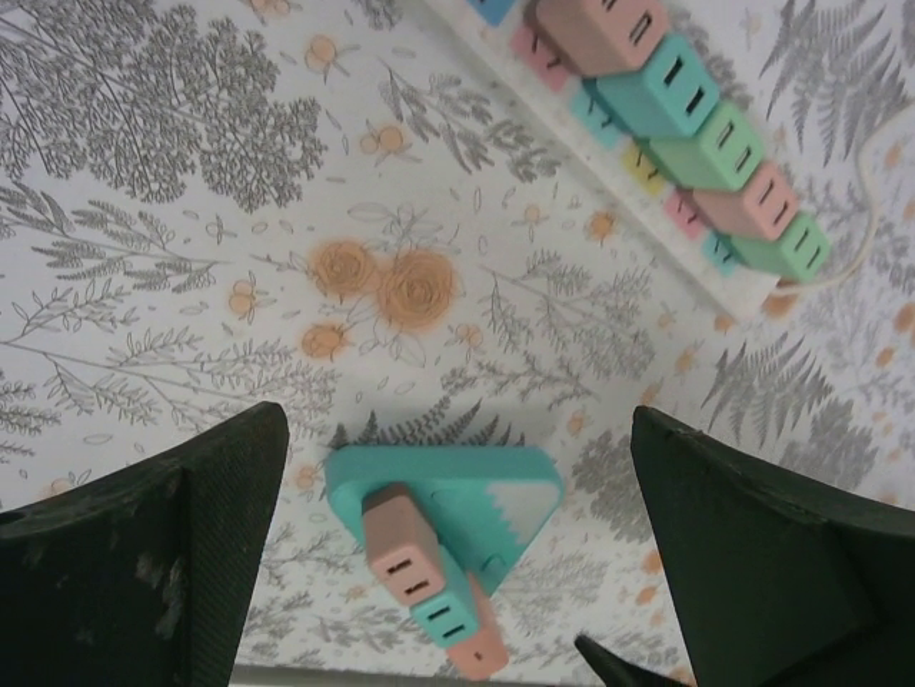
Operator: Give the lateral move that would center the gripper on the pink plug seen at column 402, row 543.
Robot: Left by 1.0 inches
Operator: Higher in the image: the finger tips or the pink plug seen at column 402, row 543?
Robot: The finger tips
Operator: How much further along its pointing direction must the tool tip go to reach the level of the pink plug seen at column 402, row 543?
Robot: 0.6 inches
